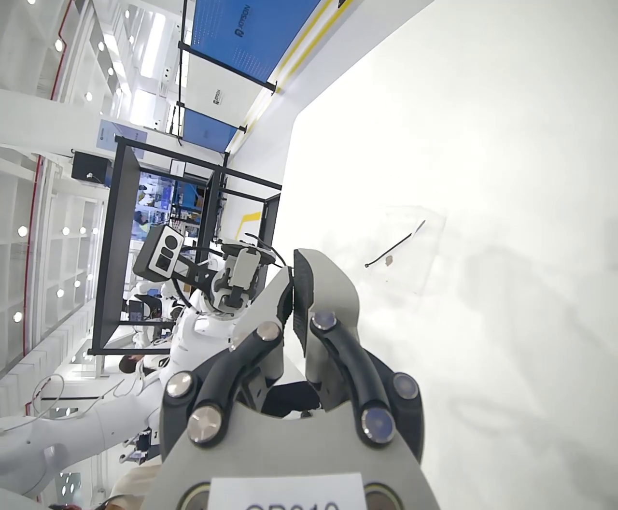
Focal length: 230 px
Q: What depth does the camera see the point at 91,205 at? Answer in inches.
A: 173.5 inches
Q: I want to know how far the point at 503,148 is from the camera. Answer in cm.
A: 19.7 centimetres
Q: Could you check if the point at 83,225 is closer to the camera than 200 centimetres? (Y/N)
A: N
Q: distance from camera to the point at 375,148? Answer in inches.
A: 13.8 inches
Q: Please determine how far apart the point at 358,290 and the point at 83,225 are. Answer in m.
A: 5.865 metres
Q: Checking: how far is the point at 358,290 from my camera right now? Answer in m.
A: 0.348 metres
